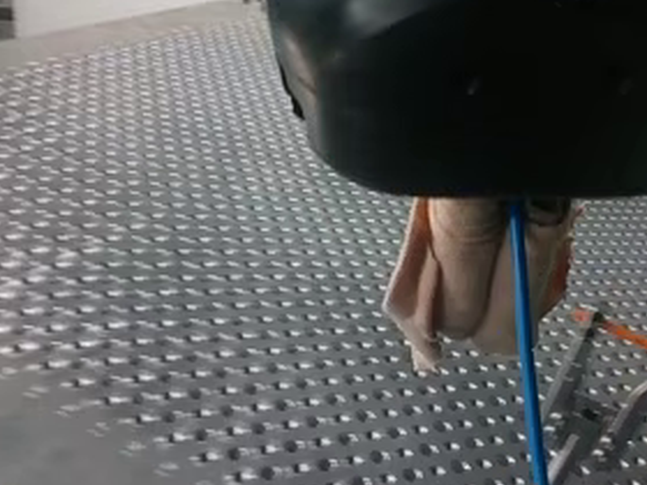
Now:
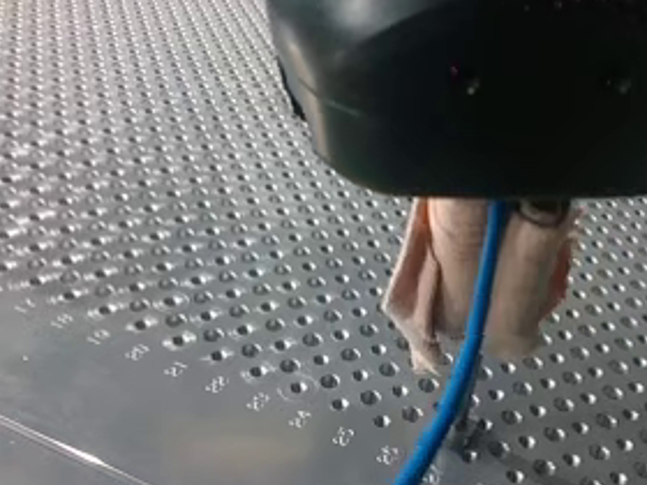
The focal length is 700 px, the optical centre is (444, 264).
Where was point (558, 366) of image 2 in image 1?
out of view
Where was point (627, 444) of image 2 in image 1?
out of view
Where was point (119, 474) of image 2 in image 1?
out of view
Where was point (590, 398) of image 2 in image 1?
out of view
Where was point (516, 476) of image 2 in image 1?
out of view
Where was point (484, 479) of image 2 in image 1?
out of view
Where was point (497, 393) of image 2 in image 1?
out of view
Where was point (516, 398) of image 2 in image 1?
out of view
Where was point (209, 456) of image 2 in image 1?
out of view
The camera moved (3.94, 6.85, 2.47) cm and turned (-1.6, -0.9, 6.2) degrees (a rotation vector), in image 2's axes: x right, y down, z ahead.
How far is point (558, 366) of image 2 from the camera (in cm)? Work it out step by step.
Same point in image 1: out of view, so can't triangulate
Depth ≈ 34.4 cm
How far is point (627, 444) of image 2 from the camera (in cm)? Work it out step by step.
Same point in image 1: out of view, so can't triangulate
Depth ≈ 31.1 cm
